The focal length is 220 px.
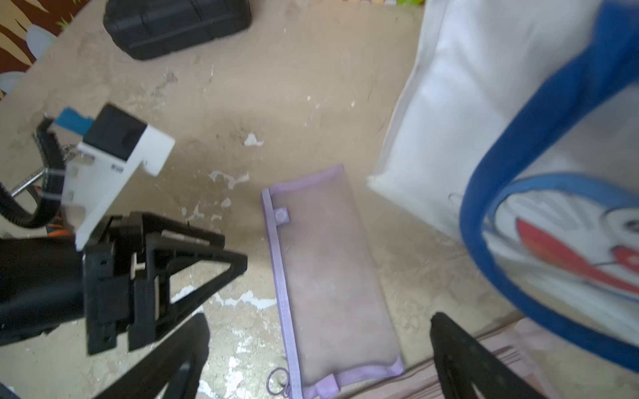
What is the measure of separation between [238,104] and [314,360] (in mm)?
356

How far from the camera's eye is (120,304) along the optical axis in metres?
0.135

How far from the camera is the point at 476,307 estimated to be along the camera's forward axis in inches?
9.28

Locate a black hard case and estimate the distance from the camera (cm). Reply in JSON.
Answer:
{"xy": [176, 24], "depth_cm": 38.9}

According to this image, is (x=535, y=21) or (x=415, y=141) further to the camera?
(x=415, y=141)

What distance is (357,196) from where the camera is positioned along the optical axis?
29.2cm

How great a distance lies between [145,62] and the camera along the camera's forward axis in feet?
1.429

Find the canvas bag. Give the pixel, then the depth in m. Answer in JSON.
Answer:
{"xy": [449, 120], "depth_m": 0.146}

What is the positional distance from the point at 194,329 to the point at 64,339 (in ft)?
1.151

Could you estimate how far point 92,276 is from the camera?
0.128 meters

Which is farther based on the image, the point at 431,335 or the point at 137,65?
the point at 137,65

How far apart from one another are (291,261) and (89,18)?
2.347ft

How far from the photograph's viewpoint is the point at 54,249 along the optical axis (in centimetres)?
14.2

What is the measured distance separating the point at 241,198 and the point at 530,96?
295 mm

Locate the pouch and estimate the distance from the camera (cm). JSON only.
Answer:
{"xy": [332, 276], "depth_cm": 26.3}

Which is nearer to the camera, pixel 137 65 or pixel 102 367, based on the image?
pixel 102 367

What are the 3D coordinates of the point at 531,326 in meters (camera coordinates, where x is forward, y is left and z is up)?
(0.218, -0.208, -0.116)

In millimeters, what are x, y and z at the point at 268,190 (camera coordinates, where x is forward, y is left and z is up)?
(308, 68, 11)

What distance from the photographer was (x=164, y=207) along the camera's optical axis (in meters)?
0.322

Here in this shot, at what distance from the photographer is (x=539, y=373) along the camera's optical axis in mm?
197
